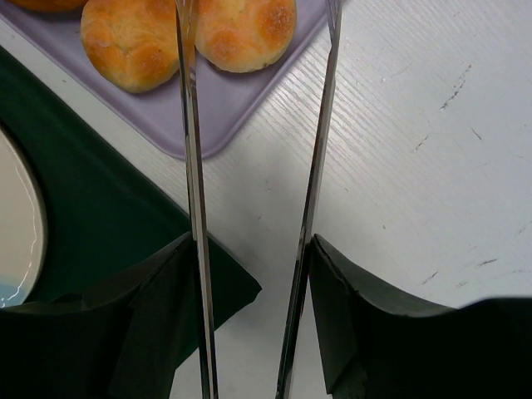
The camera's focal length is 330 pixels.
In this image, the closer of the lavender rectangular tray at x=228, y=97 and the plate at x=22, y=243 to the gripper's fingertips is the lavender rectangular tray.
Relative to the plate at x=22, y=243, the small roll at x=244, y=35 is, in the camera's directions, 17.2 cm to the right, 12.8 cm up and 5.5 cm back.
